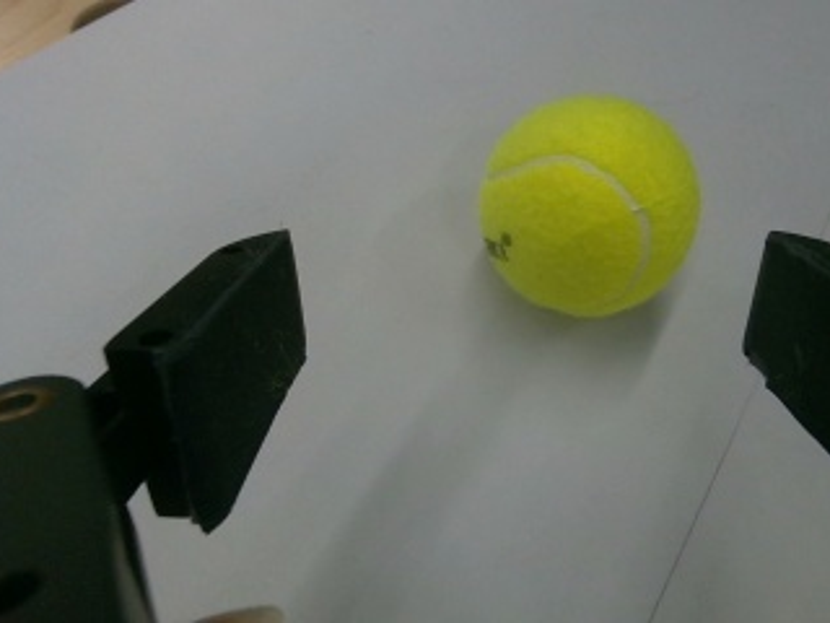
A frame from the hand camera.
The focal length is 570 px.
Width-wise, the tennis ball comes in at 6.1 cm.
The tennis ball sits 14.4 cm from the camera.
